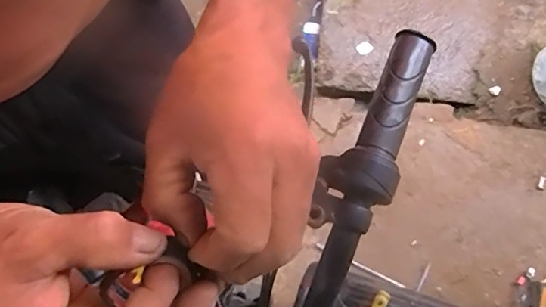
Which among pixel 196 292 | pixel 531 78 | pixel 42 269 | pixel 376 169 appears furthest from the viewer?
pixel 531 78

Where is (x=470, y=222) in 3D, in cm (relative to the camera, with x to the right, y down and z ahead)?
(54.7, 18.9, 131.1)

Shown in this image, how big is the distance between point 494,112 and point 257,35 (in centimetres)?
149.5

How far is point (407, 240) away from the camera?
4.311 ft

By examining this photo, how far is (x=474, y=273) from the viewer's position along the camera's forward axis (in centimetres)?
128.7

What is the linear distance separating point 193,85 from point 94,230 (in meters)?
0.08

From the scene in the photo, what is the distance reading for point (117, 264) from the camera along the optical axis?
0.770 ft

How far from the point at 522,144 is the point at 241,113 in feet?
4.48

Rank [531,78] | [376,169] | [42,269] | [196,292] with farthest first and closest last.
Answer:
1. [531,78]
2. [376,169]
3. [196,292]
4. [42,269]

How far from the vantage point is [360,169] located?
0.35 metres

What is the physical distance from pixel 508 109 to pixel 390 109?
1377 millimetres

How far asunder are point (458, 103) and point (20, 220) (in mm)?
1569

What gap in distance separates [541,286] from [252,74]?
922mm

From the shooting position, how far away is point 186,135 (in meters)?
0.23

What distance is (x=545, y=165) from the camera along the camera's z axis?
1345 millimetres

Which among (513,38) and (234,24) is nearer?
(234,24)

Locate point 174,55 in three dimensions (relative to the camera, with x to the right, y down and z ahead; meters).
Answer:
(-0.107, -0.109, 0.538)

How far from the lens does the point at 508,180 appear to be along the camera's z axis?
1.36 metres

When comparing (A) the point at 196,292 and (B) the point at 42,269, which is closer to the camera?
(B) the point at 42,269

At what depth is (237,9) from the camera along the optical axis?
27.1 centimetres

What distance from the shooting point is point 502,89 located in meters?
1.58

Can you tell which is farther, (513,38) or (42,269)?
(513,38)

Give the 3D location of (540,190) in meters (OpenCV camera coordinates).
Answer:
(0.769, 0.104, 1.345)
